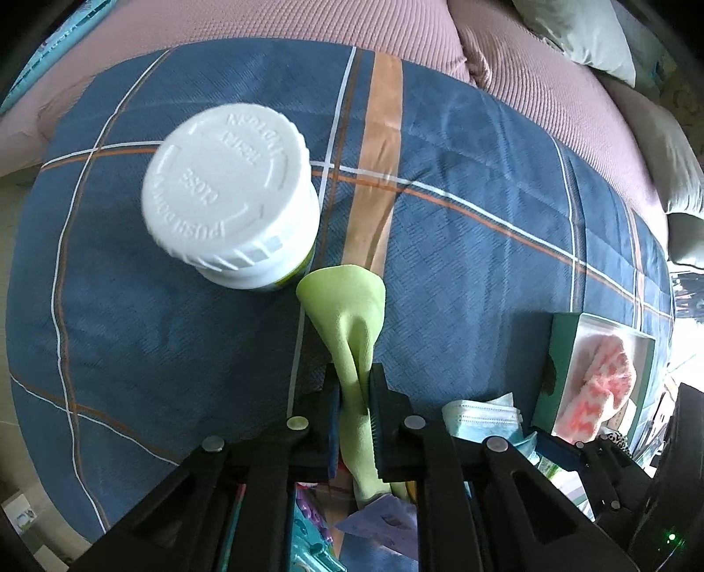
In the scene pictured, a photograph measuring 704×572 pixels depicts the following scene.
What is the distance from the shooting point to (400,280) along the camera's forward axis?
15.7 cm

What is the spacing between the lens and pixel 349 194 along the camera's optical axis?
15.2cm

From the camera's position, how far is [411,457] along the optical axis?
6.5 centimetres

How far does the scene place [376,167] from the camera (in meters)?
0.155

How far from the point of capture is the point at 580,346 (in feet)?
0.603

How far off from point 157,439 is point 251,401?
0.258 feet

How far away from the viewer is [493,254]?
16.8cm

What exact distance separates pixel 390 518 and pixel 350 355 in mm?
96

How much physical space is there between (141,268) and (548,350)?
30.2 cm

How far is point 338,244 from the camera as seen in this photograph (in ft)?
0.497

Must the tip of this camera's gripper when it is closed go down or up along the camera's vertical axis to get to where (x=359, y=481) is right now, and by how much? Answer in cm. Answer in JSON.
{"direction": "down", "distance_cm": 5.3}

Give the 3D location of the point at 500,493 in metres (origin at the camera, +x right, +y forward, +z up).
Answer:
(0.036, 0.045, -0.046)

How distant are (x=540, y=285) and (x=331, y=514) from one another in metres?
0.234

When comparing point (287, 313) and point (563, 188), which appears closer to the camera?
point (287, 313)

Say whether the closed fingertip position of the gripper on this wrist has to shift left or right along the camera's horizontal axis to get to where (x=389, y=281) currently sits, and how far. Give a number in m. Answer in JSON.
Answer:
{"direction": "right", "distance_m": 0.023}

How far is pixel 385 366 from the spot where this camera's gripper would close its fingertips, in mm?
32

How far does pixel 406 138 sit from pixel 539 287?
0.151 meters

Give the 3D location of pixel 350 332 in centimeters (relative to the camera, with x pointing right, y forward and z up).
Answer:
(0.0, 11.2, -1.3)

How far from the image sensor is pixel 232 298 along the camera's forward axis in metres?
0.141

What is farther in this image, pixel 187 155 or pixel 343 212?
pixel 343 212

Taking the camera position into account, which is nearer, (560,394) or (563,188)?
(560,394)

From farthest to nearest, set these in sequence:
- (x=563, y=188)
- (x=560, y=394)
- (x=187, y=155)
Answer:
(x=563, y=188), (x=560, y=394), (x=187, y=155)

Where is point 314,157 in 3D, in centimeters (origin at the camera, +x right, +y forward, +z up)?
(-2.3, 14.9, 9.0)

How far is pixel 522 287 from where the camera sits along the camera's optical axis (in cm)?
17.3

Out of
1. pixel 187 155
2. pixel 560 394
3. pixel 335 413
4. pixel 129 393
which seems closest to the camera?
pixel 187 155

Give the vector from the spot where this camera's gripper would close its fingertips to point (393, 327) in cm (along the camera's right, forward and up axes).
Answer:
(2.5, 2.6, 2.0)

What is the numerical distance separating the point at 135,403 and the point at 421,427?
6.82 inches
